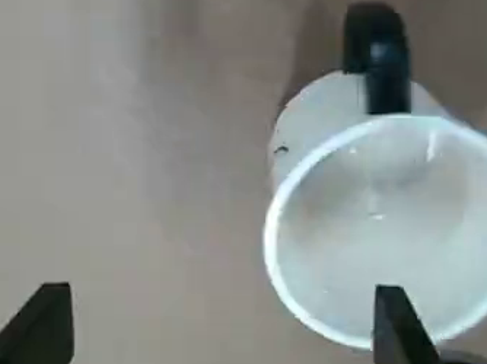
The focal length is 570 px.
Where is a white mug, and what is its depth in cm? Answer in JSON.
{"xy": [394, 194], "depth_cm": 28.5}
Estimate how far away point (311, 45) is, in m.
0.262
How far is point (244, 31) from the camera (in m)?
0.259
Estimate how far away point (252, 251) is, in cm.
29.8
